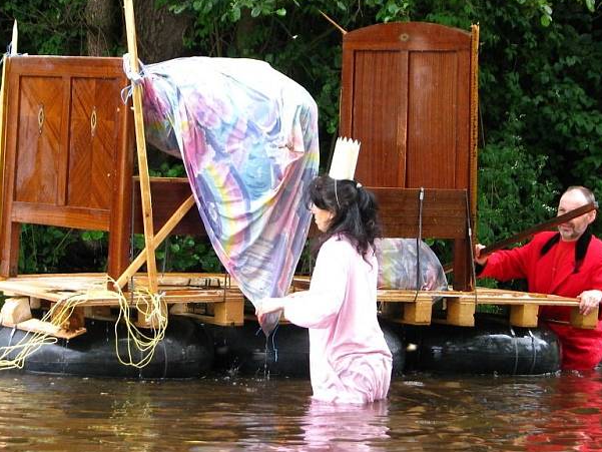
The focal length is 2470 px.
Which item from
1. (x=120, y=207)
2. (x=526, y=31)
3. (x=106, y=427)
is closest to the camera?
(x=106, y=427)

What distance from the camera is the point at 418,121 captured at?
18237 millimetres

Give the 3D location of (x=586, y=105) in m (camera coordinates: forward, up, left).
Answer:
(31.16, 1.52, -3.60)

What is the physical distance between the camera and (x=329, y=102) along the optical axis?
96.3 feet

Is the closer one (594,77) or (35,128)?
(35,128)

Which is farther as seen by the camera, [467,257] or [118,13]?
[118,13]

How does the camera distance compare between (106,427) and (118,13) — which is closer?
(106,427)

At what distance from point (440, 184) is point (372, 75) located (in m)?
0.96

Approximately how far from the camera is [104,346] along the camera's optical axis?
16.8 meters

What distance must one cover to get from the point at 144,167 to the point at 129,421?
2.52m

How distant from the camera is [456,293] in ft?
59.3

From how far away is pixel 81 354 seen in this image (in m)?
16.7

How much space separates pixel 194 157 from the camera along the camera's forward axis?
16597 millimetres

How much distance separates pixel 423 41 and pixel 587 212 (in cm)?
196

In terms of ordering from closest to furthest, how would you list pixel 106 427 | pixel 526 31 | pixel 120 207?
pixel 106 427
pixel 120 207
pixel 526 31

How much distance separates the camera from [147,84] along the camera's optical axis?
16.4 meters

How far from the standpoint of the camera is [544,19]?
77.3ft

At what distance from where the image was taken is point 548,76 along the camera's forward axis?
30843mm

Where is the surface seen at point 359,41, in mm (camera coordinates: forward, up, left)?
(18295, 1364, -430)

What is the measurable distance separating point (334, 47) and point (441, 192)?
39.6 feet

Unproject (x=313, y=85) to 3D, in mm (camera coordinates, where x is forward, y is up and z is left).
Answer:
(30339, 1722, -148)

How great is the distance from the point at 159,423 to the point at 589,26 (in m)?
19.0

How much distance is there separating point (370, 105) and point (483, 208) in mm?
10470
